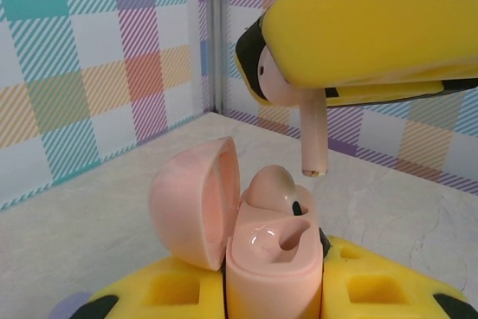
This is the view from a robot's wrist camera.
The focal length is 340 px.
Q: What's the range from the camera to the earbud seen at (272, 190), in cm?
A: About 8.8 cm.
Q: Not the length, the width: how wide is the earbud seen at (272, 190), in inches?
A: About 0.5 in.
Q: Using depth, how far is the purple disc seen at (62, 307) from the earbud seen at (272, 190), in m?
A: About 0.375 m.
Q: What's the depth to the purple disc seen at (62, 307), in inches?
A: About 13.6 in.
